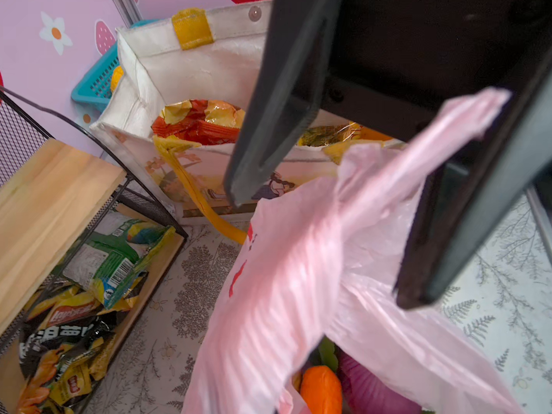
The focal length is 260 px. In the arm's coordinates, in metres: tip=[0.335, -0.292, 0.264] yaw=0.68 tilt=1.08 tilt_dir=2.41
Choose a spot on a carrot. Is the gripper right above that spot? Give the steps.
Carrot: pixel (322, 385)
Where the gripper would land: (275, 360)
Offset right in the picture ≈ 0.024 m
Offset up in the picture ≈ -0.013 m
Picture right, in the arm's axes = (cos(yaw), sin(yaw)) = (cos(0.68), sin(0.68)) = (0.778, 0.629)
Picture up, in the arm's axes = (-sin(yaw), cos(yaw)) = (-0.629, 0.778)
Move = offset right × picture right + offset up × picture up = 0.024 × (0.778, 0.629) + (-0.013) × (-0.629, 0.778) = (0.027, 0.005) m
Goal = tip + move = (0.335, -0.292) + (0.027, 0.005) = (0.362, -0.287) m
Length of the move = √(0.027² + 0.005²) = 0.027 m
Lined up (within 0.02 m)? 0.027 ≥ 0.02, so no
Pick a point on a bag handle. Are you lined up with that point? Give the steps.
Bag handle: pixel (170, 144)
Where the gripper would land: (275, 360)
Offset right in the picture ≈ -0.069 m
Offset up in the picture ≈ 0.145 m
Picture right, in the arm's axes = (cos(yaw), sin(yaw)) = (cos(0.68), sin(0.68)) = (0.778, 0.629)
Picture up, in the arm's axes = (-sin(yaw), cos(yaw)) = (-0.629, 0.778)
Move = offset right × picture right + offset up × picture up = -0.069 × (0.778, 0.629) + 0.145 × (-0.629, 0.778) = (-0.145, 0.069) m
Goal = tip + move = (0.335, -0.292) + (-0.145, 0.069) = (0.190, -0.223) m
Length of the move = √((-0.145)² + 0.069²) = 0.161 m
Lined up (within 0.02 m)? 0.161 ≥ 0.02, so no
